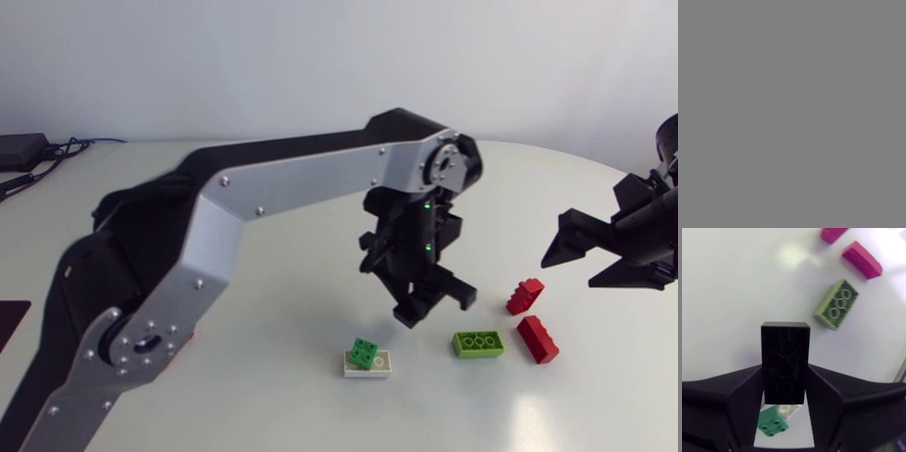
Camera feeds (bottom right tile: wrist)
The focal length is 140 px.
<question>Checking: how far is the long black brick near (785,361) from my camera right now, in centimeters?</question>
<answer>10.2</answer>
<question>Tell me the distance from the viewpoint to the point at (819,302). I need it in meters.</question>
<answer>0.182</answer>
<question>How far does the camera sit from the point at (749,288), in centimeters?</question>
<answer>15.8</answer>
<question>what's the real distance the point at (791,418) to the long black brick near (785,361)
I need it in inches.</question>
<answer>5.7</answer>
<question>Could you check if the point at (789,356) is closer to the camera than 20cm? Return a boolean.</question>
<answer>true</answer>
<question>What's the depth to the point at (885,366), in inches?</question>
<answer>9.2</answer>
